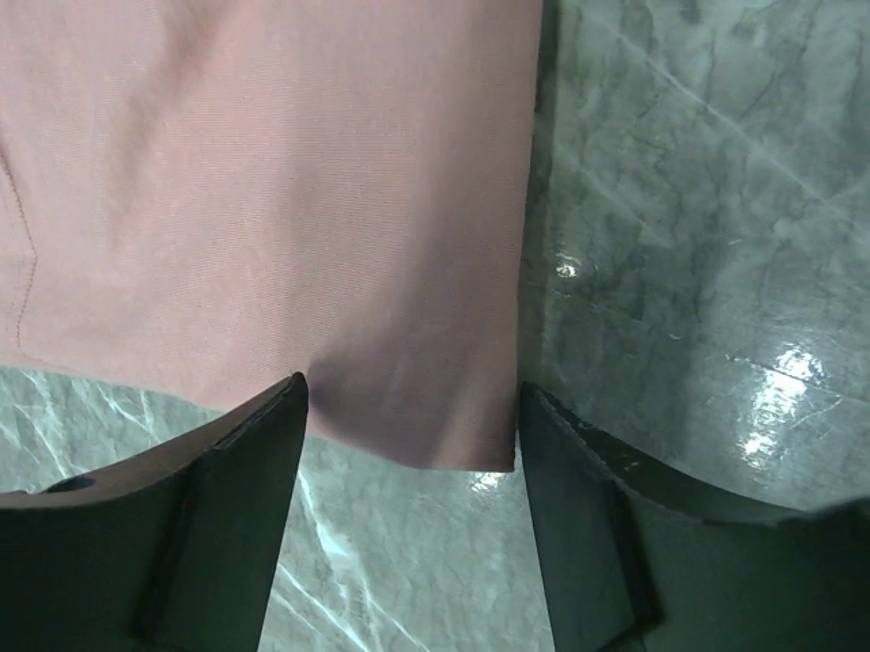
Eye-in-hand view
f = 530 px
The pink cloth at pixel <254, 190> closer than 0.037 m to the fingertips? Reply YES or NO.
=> NO
